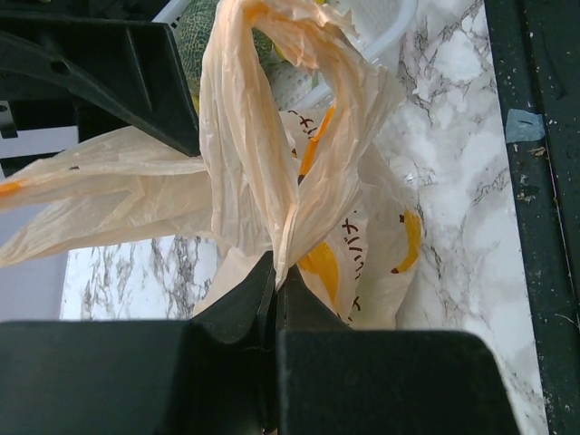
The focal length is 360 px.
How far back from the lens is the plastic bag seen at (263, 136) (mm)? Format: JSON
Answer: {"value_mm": 109}
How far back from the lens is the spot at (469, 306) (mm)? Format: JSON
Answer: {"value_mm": 306}
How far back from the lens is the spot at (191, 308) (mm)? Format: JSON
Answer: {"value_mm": 470}
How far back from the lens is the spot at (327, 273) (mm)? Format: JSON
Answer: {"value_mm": 196}
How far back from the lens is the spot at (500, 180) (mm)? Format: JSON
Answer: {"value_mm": 312}
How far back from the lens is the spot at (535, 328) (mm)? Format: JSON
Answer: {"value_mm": 282}
